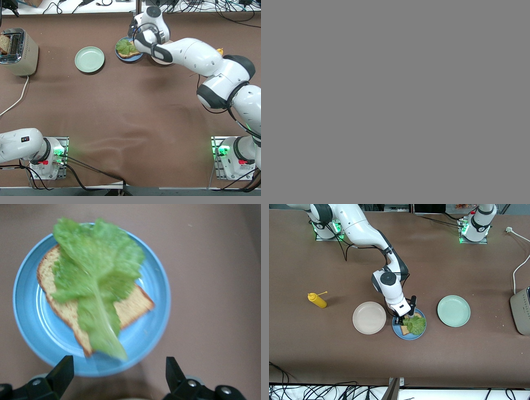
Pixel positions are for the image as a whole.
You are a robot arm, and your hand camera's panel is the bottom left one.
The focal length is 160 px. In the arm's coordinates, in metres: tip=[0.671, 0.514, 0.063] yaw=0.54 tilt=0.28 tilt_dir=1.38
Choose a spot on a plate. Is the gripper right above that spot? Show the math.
Plate: at (29, 326)
Spot straight below the gripper: (120, 359)
Gap right in the picture ≈ -0.107 m
Gap up in the picture ≈ 0.034 m
Picture right, in the arm's axes = (cos(yaw), sin(yaw)) = (cos(0.54), sin(0.54)) = (0.858, 0.514)
Picture up, in the arm's axes = (-sin(yaw), cos(yaw)) = (-0.514, 0.858)
Move = gap right × picture right + gap up × picture up = -0.107 × (0.858, 0.514) + 0.034 × (-0.514, 0.858) = (-0.109, -0.026) m
Goal = tip + move = (0.671, 0.514) + (-0.109, -0.026) = (0.562, 0.488) m
Distance to move = √((-0.109)² + (-0.026)²) = 0.112 m
Lined up (within 0.02 m)? 0.112 ≥ 0.02, so no
